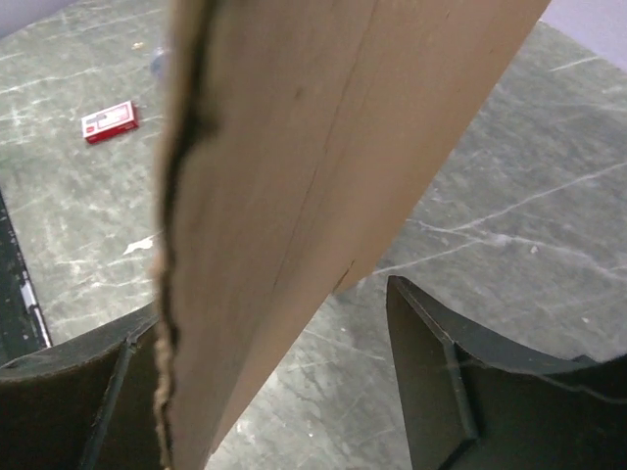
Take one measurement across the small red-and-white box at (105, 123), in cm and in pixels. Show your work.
True size: about 7.4 cm
Endpoints: (82, 132), (135, 113)
Size in the image = sqrt((135 - 82)^2 + (132 - 113)^2) = 56 px
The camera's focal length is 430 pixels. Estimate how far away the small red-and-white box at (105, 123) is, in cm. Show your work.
Distance from the camera = focal length * true size / size in the image = 430 * 7.4 / 56 = 56.8 cm
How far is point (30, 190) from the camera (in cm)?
53.1
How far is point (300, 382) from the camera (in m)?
0.39
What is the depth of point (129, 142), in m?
0.55
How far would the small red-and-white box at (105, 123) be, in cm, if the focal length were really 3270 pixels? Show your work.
Distance from the camera = focal length * true size / size in the image = 3270 * 7.4 / 56 = 432.1 cm
